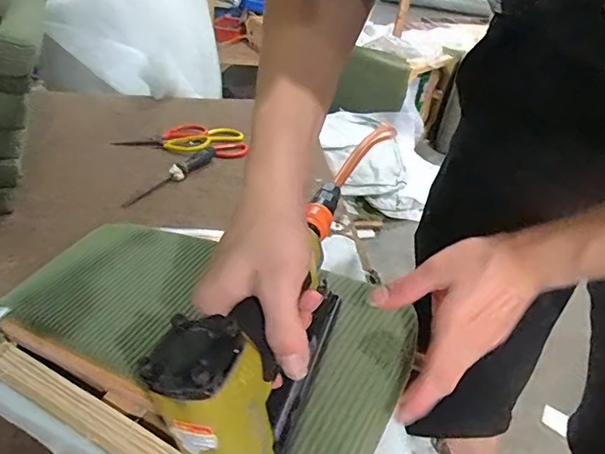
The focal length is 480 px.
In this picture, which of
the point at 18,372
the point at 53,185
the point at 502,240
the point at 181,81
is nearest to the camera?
the point at 502,240

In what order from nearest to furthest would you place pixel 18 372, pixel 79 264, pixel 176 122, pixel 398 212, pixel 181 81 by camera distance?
pixel 18 372 < pixel 79 264 < pixel 176 122 < pixel 181 81 < pixel 398 212

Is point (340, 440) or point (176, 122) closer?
point (340, 440)

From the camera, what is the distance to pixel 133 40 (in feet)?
3.818

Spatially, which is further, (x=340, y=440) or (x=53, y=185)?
(x=53, y=185)

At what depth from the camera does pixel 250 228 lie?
29.9 centimetres

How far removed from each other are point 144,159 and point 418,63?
1.134m

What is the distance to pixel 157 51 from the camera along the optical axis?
3.947ft

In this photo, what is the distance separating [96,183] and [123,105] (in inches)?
10.18

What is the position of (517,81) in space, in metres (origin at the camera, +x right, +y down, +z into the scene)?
(0.187, -0.127, 0.431)

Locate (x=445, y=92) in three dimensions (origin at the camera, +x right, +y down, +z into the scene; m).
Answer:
(0.548, -0.520, 1.893)

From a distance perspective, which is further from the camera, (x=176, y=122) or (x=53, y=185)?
(x=176, y=122)

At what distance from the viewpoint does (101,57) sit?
108.2cm

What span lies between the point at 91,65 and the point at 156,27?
0.264 metres

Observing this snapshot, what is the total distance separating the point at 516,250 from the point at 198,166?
69.7 centimetres

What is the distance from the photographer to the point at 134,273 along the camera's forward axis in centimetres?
48.1

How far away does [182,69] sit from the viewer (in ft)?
4.321

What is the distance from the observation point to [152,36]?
121.5cm

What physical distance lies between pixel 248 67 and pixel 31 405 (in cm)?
164.5

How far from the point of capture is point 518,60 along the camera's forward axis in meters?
0.426

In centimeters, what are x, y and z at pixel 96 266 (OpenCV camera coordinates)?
(-21.6, 4.1, 49.8)

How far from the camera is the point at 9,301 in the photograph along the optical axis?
0.453 m

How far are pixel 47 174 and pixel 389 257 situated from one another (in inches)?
36.99
